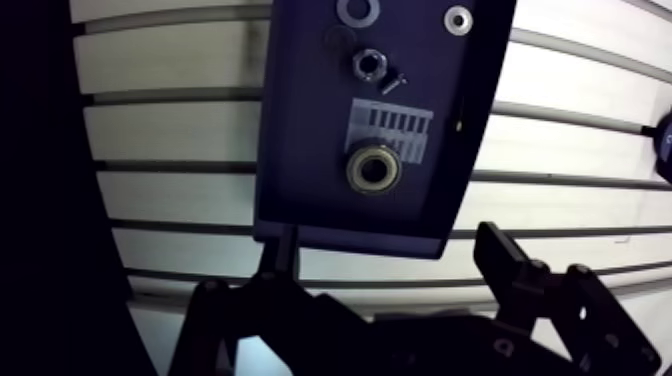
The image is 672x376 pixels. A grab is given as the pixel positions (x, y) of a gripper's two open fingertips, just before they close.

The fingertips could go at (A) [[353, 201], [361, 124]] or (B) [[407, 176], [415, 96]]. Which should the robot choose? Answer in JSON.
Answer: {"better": "A", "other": "slips"}

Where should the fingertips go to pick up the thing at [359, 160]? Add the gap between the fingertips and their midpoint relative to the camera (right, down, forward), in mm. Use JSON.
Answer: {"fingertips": [[331, 137], [403, 195]], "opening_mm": 62, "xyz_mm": [30, -15, 238]}

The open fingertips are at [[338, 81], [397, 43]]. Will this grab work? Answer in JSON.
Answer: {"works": true}

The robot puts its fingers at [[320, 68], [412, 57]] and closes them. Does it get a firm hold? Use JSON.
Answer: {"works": true}

